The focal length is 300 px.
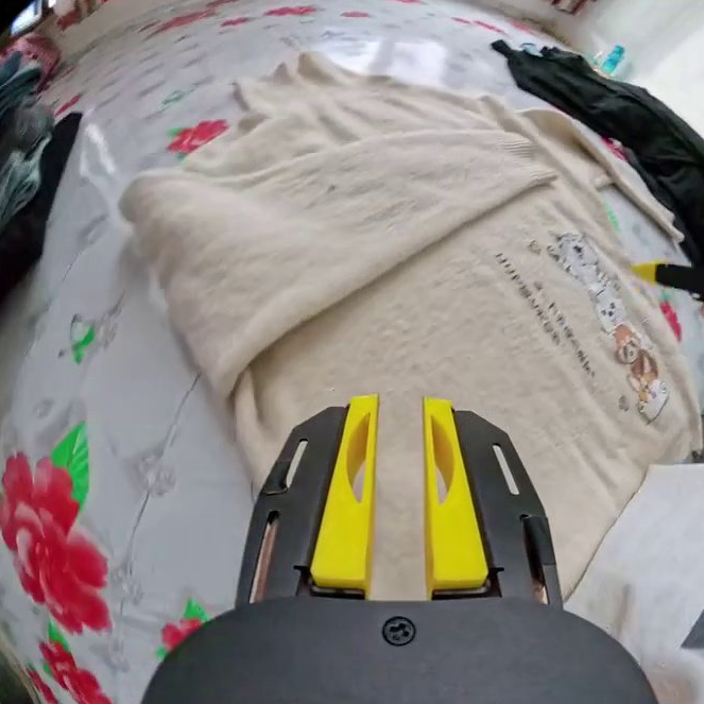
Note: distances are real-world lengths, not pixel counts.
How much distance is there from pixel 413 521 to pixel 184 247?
0.275m

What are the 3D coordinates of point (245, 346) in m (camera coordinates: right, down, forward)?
(-0.072, -0.005, 0.198)

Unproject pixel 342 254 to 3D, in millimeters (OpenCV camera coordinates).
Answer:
(-9, -80, 241)

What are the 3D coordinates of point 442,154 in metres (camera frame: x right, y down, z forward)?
(0.092, -0.231, 0.296)

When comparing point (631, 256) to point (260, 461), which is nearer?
point (260, 461)

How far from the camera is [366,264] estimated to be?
9.43 inches

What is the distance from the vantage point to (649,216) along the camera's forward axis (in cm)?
38.5

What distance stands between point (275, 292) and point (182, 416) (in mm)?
121

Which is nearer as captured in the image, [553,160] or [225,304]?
[225,304]

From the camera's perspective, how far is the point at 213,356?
19.7 cm

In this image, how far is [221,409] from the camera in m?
0.221

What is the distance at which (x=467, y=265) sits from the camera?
260 mm

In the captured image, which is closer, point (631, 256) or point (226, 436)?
point (226, 436)

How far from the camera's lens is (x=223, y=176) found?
28.9 cm

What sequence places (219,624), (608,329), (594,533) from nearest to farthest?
(219,624), (594,533), (608,329)

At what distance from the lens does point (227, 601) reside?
0.577 ft

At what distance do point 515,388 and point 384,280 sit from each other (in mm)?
145

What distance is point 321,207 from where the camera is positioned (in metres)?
0.264

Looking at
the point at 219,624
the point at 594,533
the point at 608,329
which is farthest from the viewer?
the point at 608,329

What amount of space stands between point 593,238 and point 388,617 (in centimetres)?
44.9

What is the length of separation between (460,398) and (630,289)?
1.028 ft

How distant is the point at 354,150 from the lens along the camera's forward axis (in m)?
0.291

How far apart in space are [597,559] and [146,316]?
48.0cm
